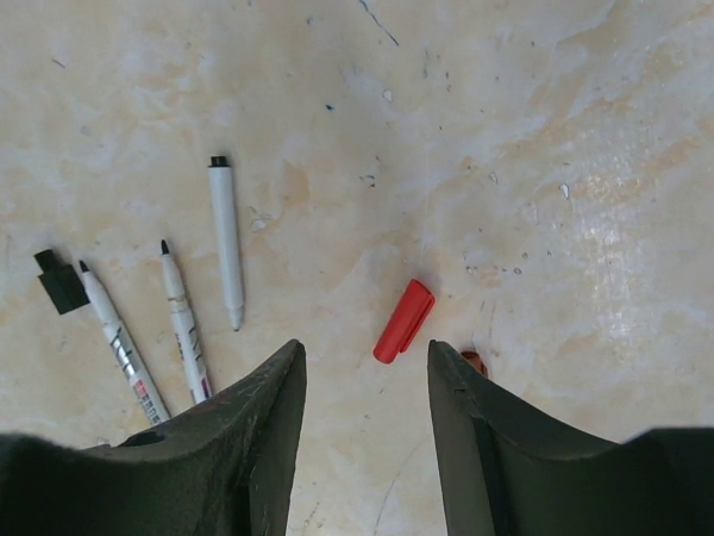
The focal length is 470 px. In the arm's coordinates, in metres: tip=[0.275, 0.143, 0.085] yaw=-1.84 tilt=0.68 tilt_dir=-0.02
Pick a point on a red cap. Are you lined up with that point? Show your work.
Red cap: pixel (417, 303)
Going straight down, the gripper lands at: (399, 302)
Gap right in the picture ≈ 0.008 m
Gap up in the picture ≈ 0.000 m
Picture right, in the arm's axes = (cos(yaw), sin(yaw)) = (cos(-1.84), sin(-1.84)) = (-0.266, -0.964)
Picture up, in the arm's axes = (-sin(yaw), cos(yaw)) = (0.964, -0.266)
Move = gap right · picture right + gap up · picture up = 0.008 · (-0.266, -0.964) + 0.000 · (0.964, -0.266) = (-0.002, -0.008) m
Goal = tip + move = (0.275, 0.143) + (-0.002, -0.008) = (0.273, 0.135) m
Distance to move = √((-0.002)² + (-0.008)²) = 0.008 m
Lined up (within 0.02 m)? 0.008 < 0.02, so yes
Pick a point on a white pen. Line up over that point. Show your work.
White pen: pixel (127, 357)
Going straight down, the gripper lands at: (399, 302)
Gap right in the picture ≈ -0.144 m
Gap up in the picture ≈ -0.038 m
Picture right, in the arm's axes = (cos(yaw), sin(yaw)) = (cos(-1.84), sin(-1.84)) = (-0.266, -0.964)
Picture up, in the arm's axes = (-sin(yaw), cos(yaw)) = (0.964, -0.266)
Move = gap right · picture right + gap up · picture up = -0.144 · (-0.266, -0.964) + (-0.038) · (0.964, -0.266) = (0.002, 0.149) m
Goal = tip + move = (0.275, 0.143) + (0.002, 0.149) = (0.277, 0.292) m
Distance to move = √(0.002² + 0.149²) = 0.149 m
Lined up before moving (within 0.02 m)? 0.149 ≥ 0.02, so no
